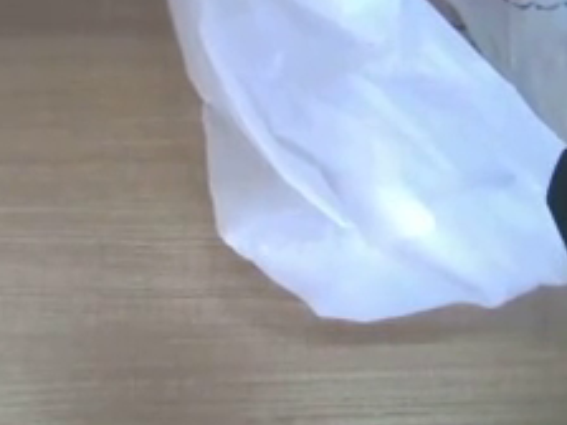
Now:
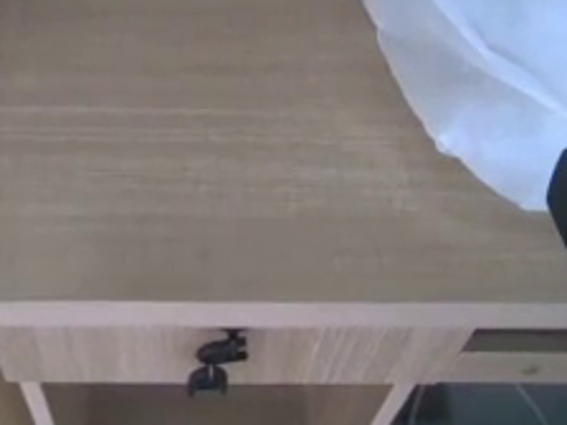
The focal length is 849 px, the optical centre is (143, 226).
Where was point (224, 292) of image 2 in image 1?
[11, 421]
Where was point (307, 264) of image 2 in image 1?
[99, 386]
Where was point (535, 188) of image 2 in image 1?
[347, 303]
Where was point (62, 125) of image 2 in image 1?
out of view
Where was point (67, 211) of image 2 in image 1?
out of view
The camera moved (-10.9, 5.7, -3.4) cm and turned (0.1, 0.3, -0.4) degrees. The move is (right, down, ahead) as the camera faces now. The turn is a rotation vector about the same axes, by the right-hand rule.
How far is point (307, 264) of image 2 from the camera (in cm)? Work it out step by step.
In image 1: (99, 386)
Lens distortion: small
Corrected for the turn = (99, 386) rotated by (-0.1, -0.3, 0.4) degrees = (93, 387)
Parallax in x = 93 - 307 = -214 px
Pixels from centre = 93 - 143 = -50 px
Depth = (focal length * move right - pixels from centre * move ahead) / parallax = (849 * (-10.9) - (-50) * (-3.4)) / (-214) = (-9254.1 - 170) / (-214) = -9424.1 / (-214) = 44.0 cm
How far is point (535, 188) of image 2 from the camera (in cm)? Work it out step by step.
In image 1: (347, 303)
Lens distortion: small
Corrected for the turn = (347, 303) rotated by (-0.1, -0.3, 0.4) degrees = (342, 306)
Parallax in x = 342 - 535 = -193 px
Pixels from centre = 342 - 143 = 199 px
Depth = (focal length * move right - pixels from centre * move ahead) / parallax = (849 * (-10.9) - 199 * (-3.4)) / (-193) = (-9254.1 - (-676.6)) / (-193) = -8577.5 / (-193) = 44.4 cm
